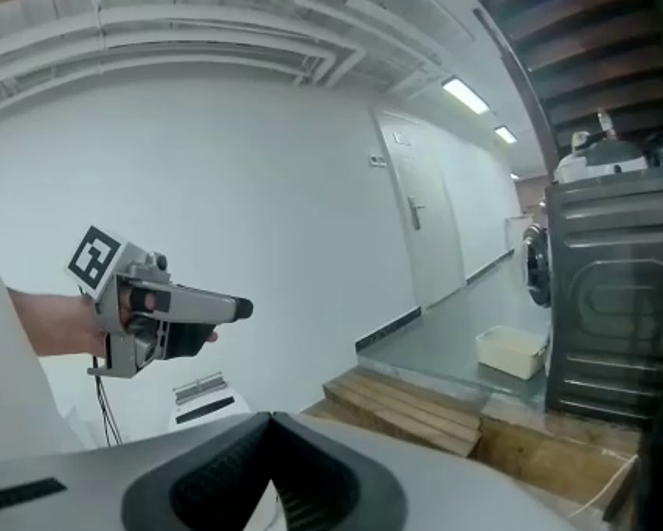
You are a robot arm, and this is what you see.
[request] I want to know how far the spot at (197, 284) is from the camera. (in cm)
[reply] 112.5 cm
[request] I want to know how far the spot at (173, 124) is from the camera. (in cm)
[reply] 113.6 cm
[request] I want to know how far the spot at (267, 333) is from the camera. (in cm)
[reply] 133.0 cm
[request] I want to know how far the spot at (70, 242) is from the camera. (in cm)
[reply] 73.5 cm
[request] I want to know how far the spot at (236, 360) is from the camera. (in cm)
[reply] 118.7 cm
